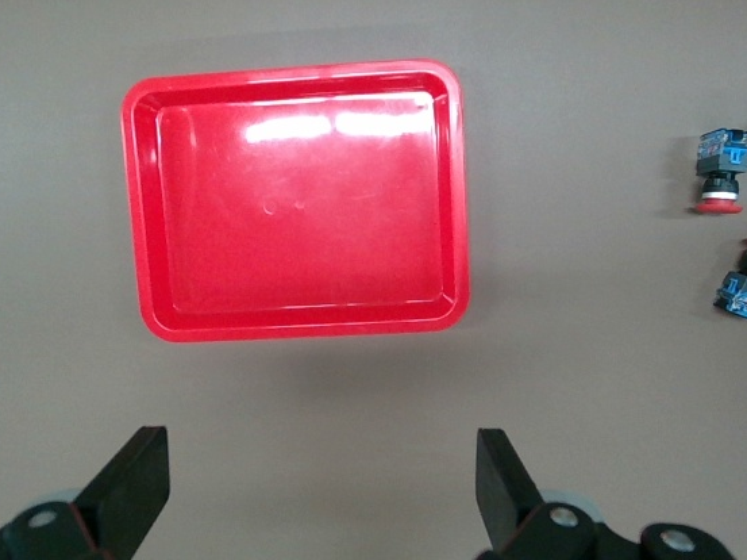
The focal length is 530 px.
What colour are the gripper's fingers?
The gripper's fingers are black.
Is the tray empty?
Yes, there is nothing in the tray.
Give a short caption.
Shallow tray on a plain grey surface
Up or down in my own frame, to aim at the red tray located at (299, 200)?
That's a move up.
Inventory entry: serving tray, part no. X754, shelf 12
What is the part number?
X754
